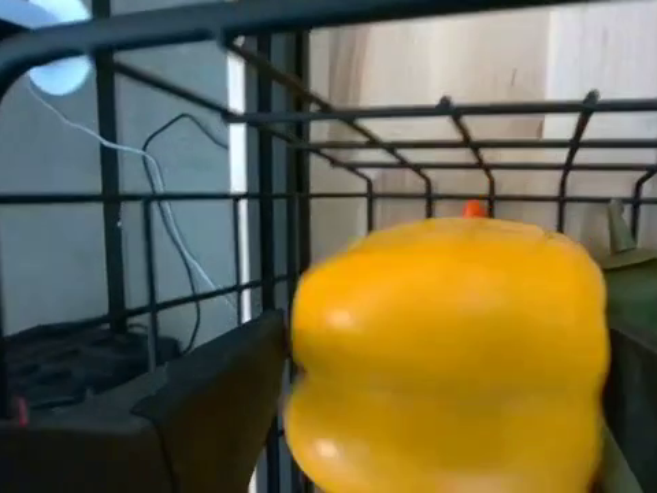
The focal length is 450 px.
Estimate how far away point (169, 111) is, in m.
1.209
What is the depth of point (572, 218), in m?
0.165
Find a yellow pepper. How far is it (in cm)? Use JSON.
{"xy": [449, 359], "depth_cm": 8.5}
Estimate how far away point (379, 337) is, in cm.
8.7
